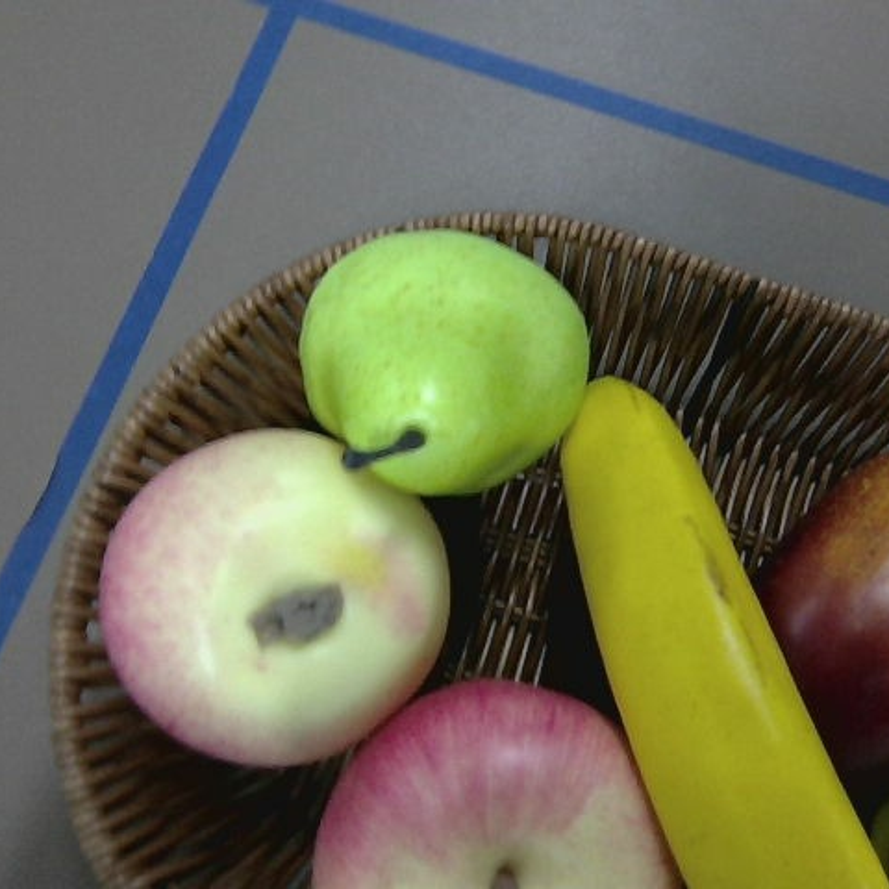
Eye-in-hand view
> Would a 4 centimetres slot accommodate the pear widthwise? Write 1 for yes and 0 for no.
0
